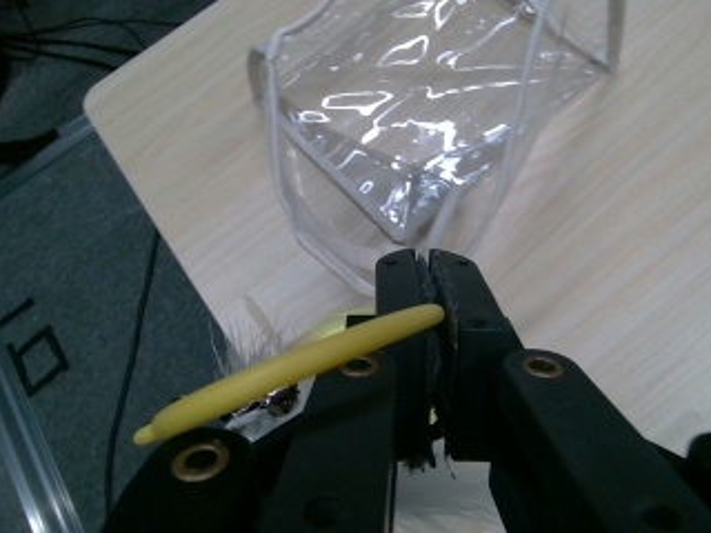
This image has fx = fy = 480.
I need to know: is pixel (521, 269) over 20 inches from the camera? no
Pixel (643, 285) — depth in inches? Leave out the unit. 14.1
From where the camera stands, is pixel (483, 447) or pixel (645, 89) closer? pixel (483, 447)
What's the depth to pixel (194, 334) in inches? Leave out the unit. 42.5
